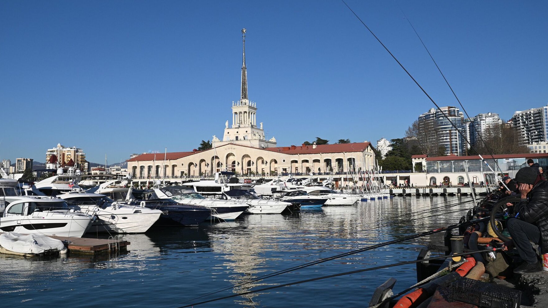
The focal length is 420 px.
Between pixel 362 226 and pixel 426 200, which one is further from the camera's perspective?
pixel 426 200

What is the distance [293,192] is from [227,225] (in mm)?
17659

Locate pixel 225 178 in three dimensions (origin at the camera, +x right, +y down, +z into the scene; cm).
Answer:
(-592, 307, 5115)

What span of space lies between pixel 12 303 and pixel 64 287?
1485mm

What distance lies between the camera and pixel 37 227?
724 inches

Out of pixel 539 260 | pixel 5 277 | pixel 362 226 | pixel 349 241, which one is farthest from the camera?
pixel 362 226

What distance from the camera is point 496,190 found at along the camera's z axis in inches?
831

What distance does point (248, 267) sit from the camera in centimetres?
1294

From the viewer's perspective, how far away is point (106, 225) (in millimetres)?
22681

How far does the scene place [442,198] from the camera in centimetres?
5885

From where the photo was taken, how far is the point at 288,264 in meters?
13.0

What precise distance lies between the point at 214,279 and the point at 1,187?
1823 cm

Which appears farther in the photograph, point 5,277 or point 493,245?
point 5,277

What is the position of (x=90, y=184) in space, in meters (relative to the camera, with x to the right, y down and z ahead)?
(-18.84, 3.19, 43.05)

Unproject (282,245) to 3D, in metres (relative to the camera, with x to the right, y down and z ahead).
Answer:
(0.37, 3.82, 17.46)

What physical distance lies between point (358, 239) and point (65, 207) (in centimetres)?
1391

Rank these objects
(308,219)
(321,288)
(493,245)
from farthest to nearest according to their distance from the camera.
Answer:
(308,219) > (321,288) > (493,245)

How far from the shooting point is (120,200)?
27.9 meters

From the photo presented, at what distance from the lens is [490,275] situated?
677cm

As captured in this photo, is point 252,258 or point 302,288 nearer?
point 302,288

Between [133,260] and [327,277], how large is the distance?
11.2 m

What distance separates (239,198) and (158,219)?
12.7 meters

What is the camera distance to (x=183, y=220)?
80.8ft
